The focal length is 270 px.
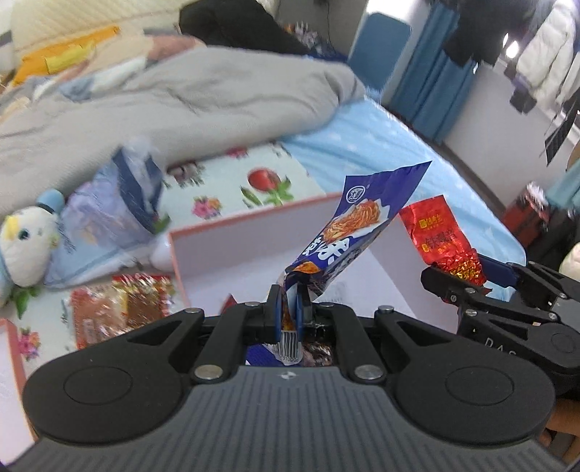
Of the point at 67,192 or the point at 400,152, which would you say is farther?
the point at 400,152

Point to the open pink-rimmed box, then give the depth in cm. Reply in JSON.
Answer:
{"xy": [254, 225], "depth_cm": 36.2}

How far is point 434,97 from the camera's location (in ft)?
6.011

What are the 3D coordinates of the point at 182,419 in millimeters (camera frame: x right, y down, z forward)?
(-22, 39, 41)

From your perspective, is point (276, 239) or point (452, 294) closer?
point (452, 294)

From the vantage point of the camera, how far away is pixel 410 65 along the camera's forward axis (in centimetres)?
189.6

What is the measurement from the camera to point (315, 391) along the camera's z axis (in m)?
0.053

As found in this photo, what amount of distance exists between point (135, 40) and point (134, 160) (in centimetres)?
79.2

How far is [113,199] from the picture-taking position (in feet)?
0.981

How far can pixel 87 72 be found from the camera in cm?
59.9

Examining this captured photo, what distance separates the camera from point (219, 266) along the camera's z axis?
0.397 metres

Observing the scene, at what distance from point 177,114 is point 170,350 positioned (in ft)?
2.000

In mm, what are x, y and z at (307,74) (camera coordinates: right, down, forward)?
(48, -444, 697)

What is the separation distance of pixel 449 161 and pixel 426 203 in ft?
7.431

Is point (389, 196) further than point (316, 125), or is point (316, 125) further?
point (316, 125)

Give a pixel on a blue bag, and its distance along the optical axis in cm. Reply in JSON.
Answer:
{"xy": [116, 203], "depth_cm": 29.7}

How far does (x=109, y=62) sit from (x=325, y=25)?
162.6 centimetres

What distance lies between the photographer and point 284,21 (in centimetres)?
156.3

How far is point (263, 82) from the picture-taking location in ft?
2.238
